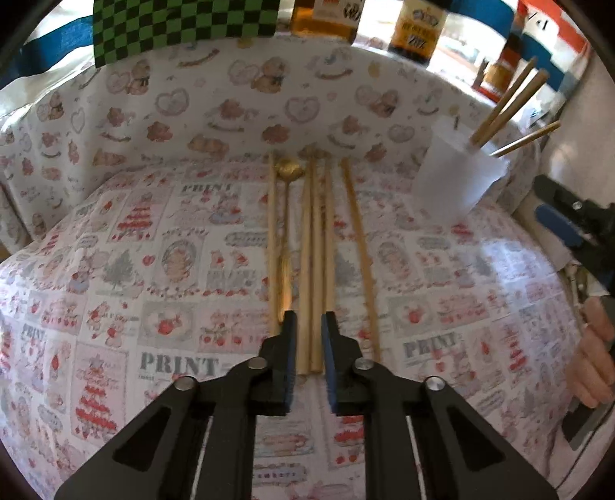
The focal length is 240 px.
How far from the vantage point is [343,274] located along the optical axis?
0.18 meters

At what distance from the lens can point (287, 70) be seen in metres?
0.17

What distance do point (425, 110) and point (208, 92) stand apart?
250 millimetres

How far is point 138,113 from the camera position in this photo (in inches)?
6.42

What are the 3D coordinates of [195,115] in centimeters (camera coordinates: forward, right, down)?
(18.9, -11.2, -14.3)

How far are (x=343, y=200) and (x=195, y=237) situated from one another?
145 millimetres

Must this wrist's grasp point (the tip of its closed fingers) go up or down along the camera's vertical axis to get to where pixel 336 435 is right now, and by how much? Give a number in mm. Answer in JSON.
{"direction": "down", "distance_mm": 68}

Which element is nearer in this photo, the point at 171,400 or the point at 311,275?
the point at 171,400

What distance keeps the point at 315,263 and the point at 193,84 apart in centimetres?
20.4

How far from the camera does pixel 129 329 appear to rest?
12.2cm

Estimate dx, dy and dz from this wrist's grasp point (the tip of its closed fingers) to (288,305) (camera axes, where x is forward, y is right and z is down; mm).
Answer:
(23, -12, -2)

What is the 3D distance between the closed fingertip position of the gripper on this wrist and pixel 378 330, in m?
0.06

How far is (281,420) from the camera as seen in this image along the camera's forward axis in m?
0.11

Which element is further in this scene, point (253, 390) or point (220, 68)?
point (220, 68)

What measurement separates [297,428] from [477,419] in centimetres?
9.9

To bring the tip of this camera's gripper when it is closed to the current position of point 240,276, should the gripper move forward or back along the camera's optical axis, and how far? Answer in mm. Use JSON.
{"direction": "forward", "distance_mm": 31}

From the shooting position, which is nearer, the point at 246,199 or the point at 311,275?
the point at 311,275

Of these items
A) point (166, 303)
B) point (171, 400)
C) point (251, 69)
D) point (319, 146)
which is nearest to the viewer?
point (171, 400)

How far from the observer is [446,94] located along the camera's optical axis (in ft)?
0.67

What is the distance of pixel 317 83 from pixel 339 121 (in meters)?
0.05

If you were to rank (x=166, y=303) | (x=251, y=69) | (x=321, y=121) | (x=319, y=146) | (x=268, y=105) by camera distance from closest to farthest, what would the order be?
(x=166, y=303)
(x=251, y=69)
(x=268, y=105)
(x=321, y=121)
(x=319, y=146)

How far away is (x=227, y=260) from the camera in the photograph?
0.17 m

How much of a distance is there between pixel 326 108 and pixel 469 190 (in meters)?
0.17

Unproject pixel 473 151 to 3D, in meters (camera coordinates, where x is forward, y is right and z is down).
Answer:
(0.161, 0.154, -0.097)

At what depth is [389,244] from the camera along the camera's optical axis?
205mm

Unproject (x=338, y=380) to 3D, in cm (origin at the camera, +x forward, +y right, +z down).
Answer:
(7.0, 1.1, 4.1)

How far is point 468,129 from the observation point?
210 mm
